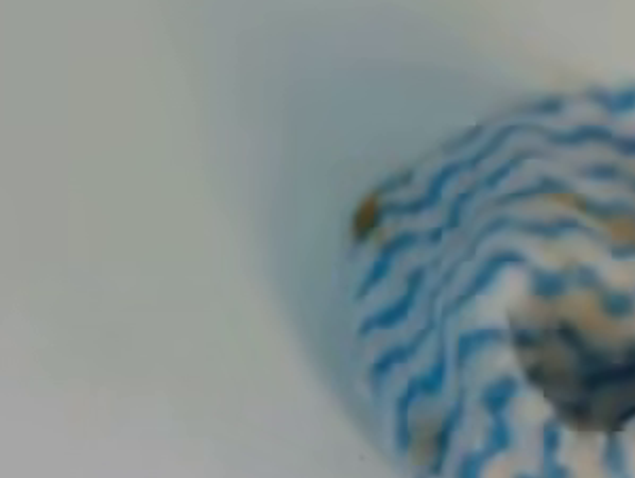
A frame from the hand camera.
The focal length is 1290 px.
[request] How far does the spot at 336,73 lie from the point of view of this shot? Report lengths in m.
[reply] ~0.36 metres
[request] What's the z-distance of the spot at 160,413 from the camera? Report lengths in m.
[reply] ~0.36 metres
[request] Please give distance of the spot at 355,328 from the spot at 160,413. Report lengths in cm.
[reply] ~6 centimetres
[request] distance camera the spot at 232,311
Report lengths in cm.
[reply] ~36 centimetres
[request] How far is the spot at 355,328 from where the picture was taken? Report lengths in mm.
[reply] ~361 millimetres
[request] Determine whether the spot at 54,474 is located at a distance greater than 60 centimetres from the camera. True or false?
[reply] false
